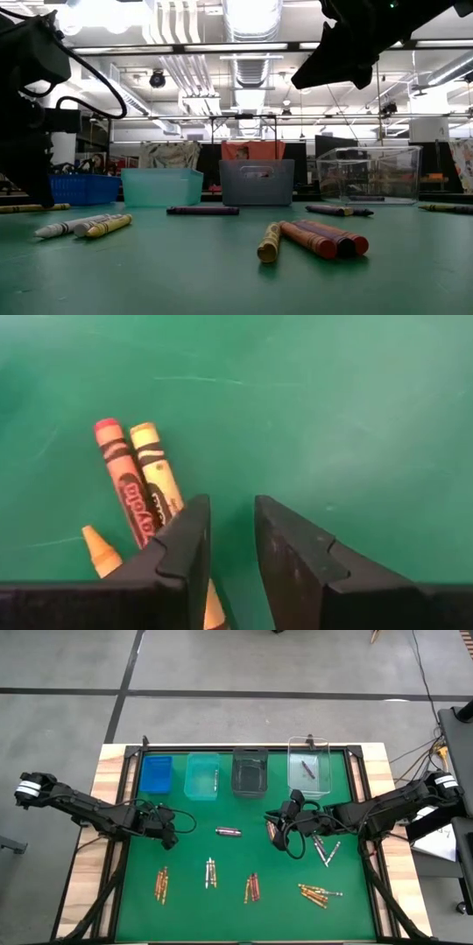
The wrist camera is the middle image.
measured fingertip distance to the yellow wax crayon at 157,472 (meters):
0.028
